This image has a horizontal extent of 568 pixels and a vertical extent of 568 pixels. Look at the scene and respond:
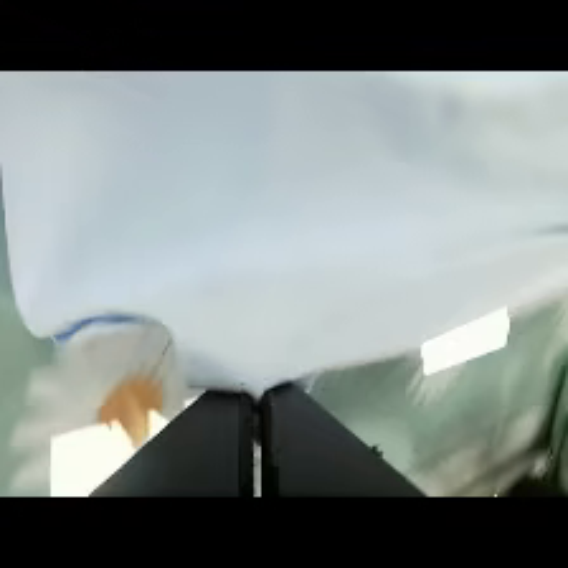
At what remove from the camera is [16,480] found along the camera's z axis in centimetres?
25.4

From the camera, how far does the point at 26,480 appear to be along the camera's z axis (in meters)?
0.257
